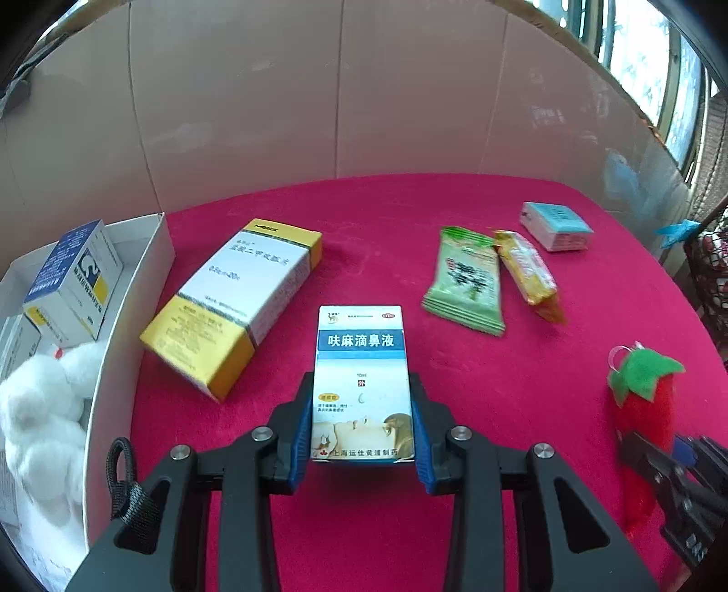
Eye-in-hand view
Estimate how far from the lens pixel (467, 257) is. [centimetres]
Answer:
Depth: 18.5 cm.
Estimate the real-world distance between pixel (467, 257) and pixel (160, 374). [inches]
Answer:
Approximately 8.2 in.
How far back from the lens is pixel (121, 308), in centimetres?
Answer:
Depth: 10.1 cm.
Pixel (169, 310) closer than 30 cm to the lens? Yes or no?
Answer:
yes
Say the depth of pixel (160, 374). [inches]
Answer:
Depth: 4.9 in.
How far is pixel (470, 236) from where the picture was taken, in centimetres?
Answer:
20.6 cm from the camera.
